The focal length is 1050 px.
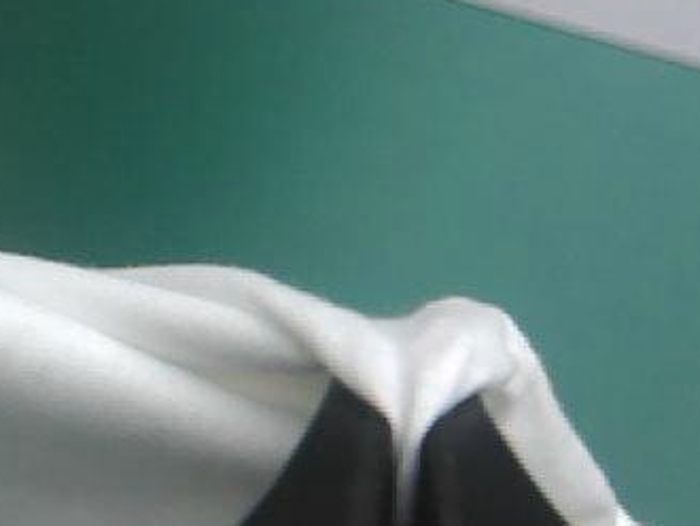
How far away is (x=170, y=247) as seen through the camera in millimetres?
483

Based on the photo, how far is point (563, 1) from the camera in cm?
132.2

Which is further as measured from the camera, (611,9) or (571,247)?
(611,9)

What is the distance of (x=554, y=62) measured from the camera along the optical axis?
0.55 meters

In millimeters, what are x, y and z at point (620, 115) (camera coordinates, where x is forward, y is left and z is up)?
(535, -140, 76)

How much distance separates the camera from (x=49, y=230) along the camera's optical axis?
0.48 meters

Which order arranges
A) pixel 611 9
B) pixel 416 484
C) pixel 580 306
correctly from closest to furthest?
pixel 416 484 < pixel 580 306 < pixel 611 9

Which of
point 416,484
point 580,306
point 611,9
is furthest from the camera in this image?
point 611,9

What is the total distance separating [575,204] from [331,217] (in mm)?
120

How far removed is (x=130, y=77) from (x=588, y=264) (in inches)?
9.63

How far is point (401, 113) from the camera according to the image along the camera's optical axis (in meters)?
0.53

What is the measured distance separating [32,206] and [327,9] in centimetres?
18.6

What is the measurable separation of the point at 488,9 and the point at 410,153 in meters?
0.11

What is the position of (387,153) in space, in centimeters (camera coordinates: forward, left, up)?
(51.5, -1.8, 5.4)

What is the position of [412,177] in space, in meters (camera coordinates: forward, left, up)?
(0.509, -0.031, 0.042)

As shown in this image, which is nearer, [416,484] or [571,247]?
[416,484]

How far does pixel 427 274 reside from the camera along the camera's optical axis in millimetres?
485

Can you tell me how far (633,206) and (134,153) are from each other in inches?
9.59

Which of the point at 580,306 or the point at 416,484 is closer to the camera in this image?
the point at 416,484

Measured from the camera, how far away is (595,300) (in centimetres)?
48.4

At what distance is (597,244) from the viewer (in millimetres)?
497

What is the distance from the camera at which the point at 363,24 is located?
0.55m
